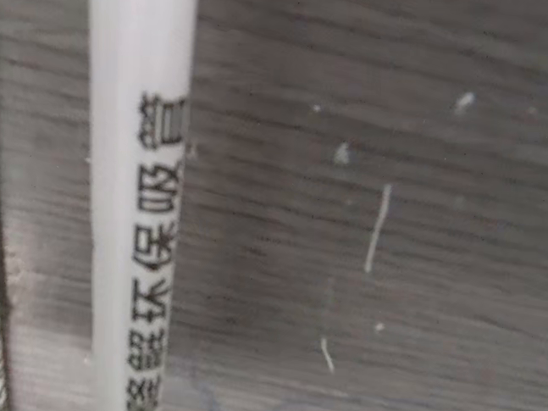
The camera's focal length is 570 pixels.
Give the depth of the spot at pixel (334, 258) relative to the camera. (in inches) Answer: around 4.4 inches
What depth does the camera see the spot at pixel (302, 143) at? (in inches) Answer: around 4.1 inches
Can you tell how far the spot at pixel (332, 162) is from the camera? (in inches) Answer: around 4.2 inches
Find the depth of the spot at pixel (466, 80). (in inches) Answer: around 4.1 inches
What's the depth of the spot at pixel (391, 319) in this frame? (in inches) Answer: around 4.7 inches
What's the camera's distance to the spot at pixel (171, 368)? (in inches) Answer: around 4.6 inches
